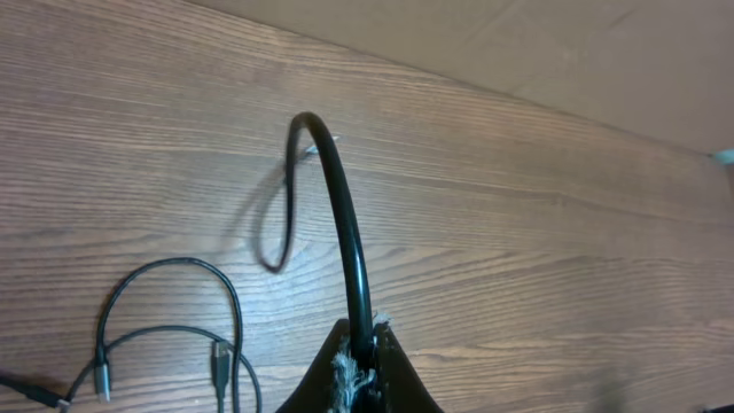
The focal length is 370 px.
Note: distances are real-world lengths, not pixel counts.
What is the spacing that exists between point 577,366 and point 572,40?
460 millimetres

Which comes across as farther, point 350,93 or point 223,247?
point 350,93

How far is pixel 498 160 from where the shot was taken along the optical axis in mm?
566

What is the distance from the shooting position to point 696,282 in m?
0.74

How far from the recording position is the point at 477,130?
56.0cm

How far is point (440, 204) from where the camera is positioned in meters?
0.50

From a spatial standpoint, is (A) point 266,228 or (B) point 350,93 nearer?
(A) point 266,228

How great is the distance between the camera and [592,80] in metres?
0.58

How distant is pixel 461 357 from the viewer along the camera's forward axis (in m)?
0.46

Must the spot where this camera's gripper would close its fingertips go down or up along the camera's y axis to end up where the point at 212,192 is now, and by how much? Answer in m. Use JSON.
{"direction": "up", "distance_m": 0.049}

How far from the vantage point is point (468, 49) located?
1.643 ft

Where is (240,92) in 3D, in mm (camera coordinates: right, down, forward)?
(-140, -126, 407)

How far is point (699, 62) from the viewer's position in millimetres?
548

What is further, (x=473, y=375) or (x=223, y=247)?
(x=473, y=375)

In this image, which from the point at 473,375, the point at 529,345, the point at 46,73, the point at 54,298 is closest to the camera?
the point at 54,298

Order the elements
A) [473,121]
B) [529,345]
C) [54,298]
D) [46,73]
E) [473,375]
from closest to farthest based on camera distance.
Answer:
1. [54,298]
2. [46,73]
3. [473,375]
4. [529,345]
5. [473,121]

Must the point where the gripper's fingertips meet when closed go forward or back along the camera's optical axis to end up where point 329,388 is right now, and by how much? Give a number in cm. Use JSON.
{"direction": "back", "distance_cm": 3.4}

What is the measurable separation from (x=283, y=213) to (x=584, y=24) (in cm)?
43.9

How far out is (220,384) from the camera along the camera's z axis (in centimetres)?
33.4

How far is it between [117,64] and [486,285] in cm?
49.1

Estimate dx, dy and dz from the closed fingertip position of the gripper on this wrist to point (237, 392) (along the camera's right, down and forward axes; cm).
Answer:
(-11.8, 13.6, 24.3)

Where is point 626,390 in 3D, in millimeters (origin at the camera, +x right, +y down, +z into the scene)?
(405, 287, 577)

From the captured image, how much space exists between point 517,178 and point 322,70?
1.093ft

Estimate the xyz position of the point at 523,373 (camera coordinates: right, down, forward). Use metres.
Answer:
(0.207, 0.221, 0.493)

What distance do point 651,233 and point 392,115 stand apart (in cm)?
58.4

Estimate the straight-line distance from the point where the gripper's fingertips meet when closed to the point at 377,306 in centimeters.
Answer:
33.6

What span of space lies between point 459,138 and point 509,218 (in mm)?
140
